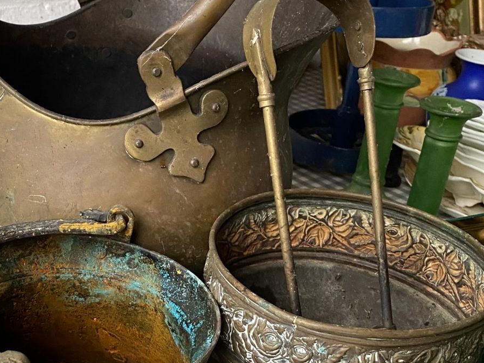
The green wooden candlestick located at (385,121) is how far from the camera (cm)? I'd say 94.4 centimeters.
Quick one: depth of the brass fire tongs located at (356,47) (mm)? About 663 millimeters.
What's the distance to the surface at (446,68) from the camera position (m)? Looks like 1.105 meters.
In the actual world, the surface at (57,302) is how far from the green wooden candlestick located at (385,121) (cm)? ~39.4 centimeters
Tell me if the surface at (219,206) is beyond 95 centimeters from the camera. no
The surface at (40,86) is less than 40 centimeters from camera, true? no
